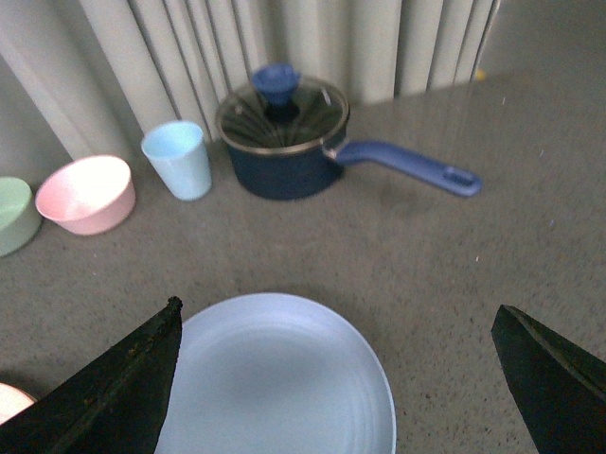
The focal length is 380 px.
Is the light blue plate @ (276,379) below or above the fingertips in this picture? below
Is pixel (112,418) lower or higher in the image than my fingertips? lower
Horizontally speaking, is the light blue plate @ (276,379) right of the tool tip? no
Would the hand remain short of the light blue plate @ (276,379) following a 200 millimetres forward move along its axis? no
